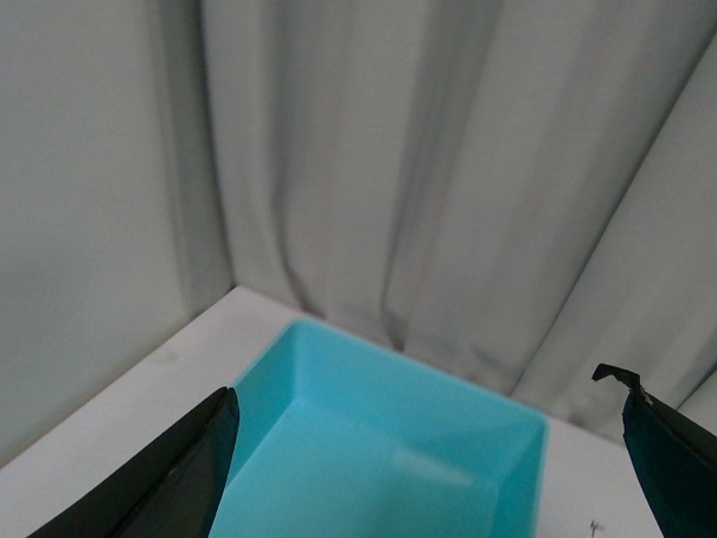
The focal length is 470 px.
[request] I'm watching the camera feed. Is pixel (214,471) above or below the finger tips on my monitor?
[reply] below
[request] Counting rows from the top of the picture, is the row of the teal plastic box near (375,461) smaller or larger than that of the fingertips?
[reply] larger
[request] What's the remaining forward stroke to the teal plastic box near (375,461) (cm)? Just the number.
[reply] 22.8
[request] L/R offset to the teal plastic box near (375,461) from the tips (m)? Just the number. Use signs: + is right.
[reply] -0.012
